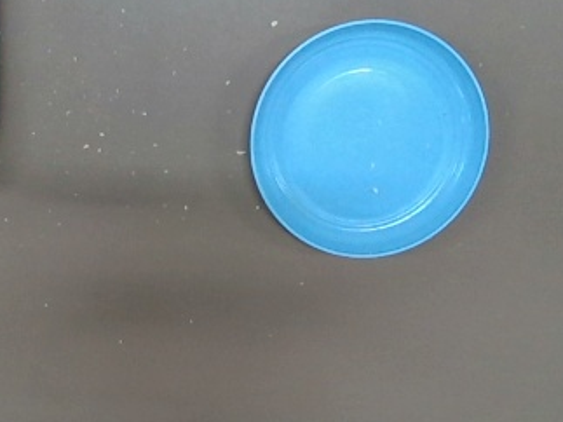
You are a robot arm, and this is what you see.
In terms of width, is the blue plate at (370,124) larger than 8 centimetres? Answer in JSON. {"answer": true}
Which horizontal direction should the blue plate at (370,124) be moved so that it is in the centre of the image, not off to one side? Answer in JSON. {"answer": "left"}
